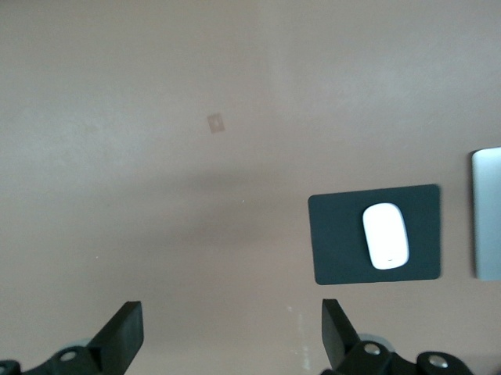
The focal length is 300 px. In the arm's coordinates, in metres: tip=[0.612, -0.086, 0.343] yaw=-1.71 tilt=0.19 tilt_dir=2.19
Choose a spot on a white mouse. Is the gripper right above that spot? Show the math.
White mouse: pixel (385, 230)
Going straight down, the gripper lands at: (275, 183)
Gap right in the picture ~ 0.174 m
Gap up in the picture ~ -0.072 m
Picture right, in the arm's axes = (cos(yaw), sin(yaw)) = (cos(-1.71), sin(-1.71)) = (-0.139, -0.990)
Picture up, in the arm's axes = (-sin(yaw), cos(yaw)) = (0.990, -0.139)
Move = gap right * picture right + gap up * picture up = 0.174 * (-0.139, -0.990) + (-0.072) * (0.990, -0.139) = (-0.095, -0.162) m
New position = tip + move = (0.612, -0.086) + (-0.095, -0.162) = (0.517, -0.248) m
Distance to move = sqrt((-0.095)**2 + (-0.162)**2) = 0.188 m
Lined up (within 0.02 m)? 0.188 >= 0.02, so no
